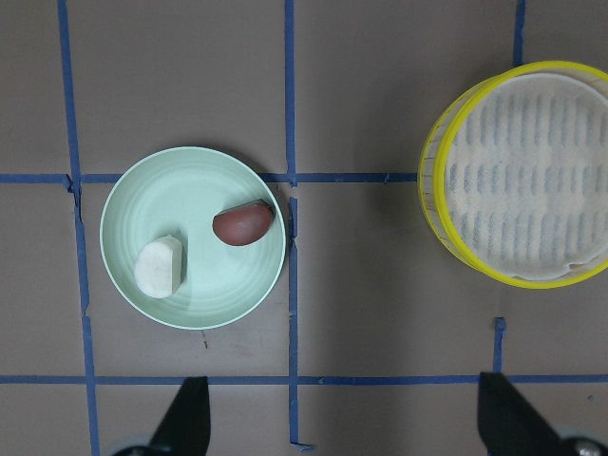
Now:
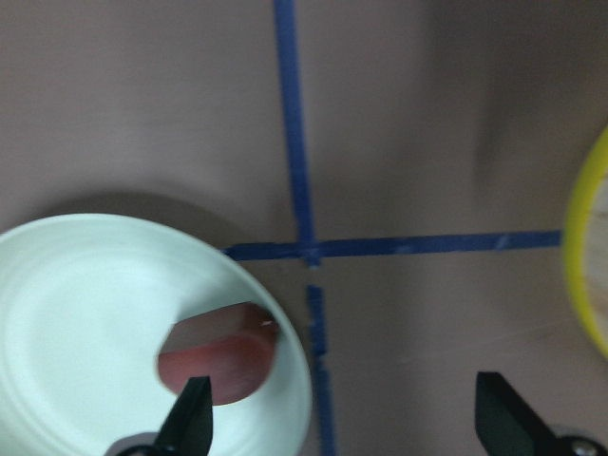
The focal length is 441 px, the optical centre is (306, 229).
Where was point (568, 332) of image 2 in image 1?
[424, 230]
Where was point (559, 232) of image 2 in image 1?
[416, 173]
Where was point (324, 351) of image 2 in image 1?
[295, 236]
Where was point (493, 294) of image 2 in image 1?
[384, 206]
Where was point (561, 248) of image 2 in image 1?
[417, 181]
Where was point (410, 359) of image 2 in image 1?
[342, 241]
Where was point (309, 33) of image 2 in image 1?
[297, 75]
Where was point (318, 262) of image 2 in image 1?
[296, 185]
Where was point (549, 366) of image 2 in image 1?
[415, 249]
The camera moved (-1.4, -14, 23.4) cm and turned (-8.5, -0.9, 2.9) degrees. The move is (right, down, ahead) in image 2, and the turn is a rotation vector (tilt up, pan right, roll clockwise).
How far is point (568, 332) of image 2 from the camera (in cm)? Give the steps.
In image 1: (424, 230)
Lens distortion: small
Without the rotation = (424, 230) rotated by (8.5, 0.9, -2.9) degrees = (431, 158)
Shift in y = 158 - 332 = -174 px
Pixels from centre = 158 - 229 = -71 px
Depth = (focal length × move down - pixels from centre × move ahead) / shift = (441 × (-14) - (-71) × 23.4) / (-174) = (-6174 - (-1661.4)) / (-174) = -4512.6 / (-174) = 25.9 cm
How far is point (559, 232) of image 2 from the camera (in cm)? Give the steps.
In image 1: (416, 173)
Lens distortion: small
Without the rotation = (416, 173) rotated by (8.5, 0.9, -2.9) degrees = (422, 98)
Shift in x = 422 - 559 = -137 px
Pixels from centre = 422 - 306 = 116 px
Depth = (focal length × move right - pixels from centre × move ahead) / shift = (441 × (-1.4) - 116 × 23.4) / (-137) = (-617.4 - 2714.4) / (-137) = -3331.8 / (-137) = 24.3 cm
